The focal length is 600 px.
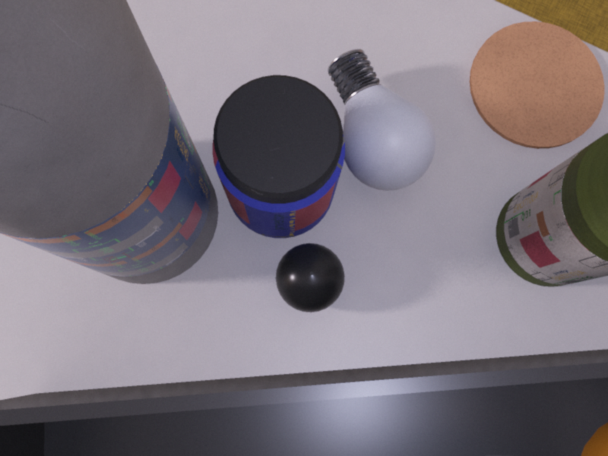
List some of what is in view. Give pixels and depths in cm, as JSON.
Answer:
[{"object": "ball", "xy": [310, 277], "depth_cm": 32.3}, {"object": "jar", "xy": [279, 154], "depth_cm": 27.7}]

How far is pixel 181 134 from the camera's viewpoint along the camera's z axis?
24.2 centimetres

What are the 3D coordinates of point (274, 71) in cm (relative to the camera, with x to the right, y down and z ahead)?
(-1.9, -10.3, 38.9)

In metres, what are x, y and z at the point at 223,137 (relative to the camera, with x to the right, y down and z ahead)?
(-0.037, -0.042, 0.278)

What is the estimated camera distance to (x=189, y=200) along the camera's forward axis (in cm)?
27.6

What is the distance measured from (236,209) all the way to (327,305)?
7.4 centimetres

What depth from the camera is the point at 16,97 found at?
12.9 cm

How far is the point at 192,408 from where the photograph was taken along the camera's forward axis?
232mm

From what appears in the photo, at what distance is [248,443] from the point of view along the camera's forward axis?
34.1 centimetres

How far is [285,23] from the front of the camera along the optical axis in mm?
396

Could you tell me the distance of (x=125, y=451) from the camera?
1.109 feet

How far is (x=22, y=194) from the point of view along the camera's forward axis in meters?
0.16

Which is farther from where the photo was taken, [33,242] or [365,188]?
[365,188]

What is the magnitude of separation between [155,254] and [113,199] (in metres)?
0.09

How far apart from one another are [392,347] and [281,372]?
0.07 meters

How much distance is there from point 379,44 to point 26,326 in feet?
0.93

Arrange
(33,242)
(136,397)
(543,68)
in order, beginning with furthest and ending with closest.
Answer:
(543,68), (136,397), (33,242)

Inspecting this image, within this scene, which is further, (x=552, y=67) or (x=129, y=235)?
(x=552, y=67)
